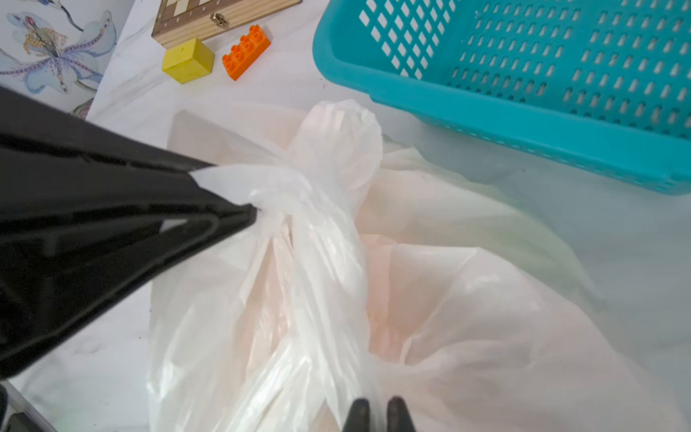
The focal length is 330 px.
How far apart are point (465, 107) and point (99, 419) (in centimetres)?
47.5

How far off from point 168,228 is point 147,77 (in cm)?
54.2

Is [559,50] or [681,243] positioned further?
[559,50]

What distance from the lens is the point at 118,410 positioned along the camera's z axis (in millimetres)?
375

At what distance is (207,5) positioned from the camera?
0.459 meters

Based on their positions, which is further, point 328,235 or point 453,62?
point 453,62

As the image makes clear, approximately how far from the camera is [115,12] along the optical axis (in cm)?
68.9

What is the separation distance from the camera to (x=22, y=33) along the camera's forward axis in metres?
0.592

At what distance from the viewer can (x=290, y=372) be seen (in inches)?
4.60

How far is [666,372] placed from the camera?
0.167 metres

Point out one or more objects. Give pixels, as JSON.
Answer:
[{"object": "plastic bag", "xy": [504, 358]}]

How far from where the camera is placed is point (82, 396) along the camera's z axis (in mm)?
412

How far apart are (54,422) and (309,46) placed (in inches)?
20.17

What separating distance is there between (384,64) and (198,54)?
0.308 metres

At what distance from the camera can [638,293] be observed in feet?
0.598

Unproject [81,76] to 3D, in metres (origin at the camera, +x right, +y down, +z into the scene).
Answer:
(-0.475, -0.235, 0.660)

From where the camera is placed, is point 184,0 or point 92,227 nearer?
point 92,227

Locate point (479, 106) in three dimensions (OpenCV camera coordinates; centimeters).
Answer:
(6.4, -4.8, 15.4)
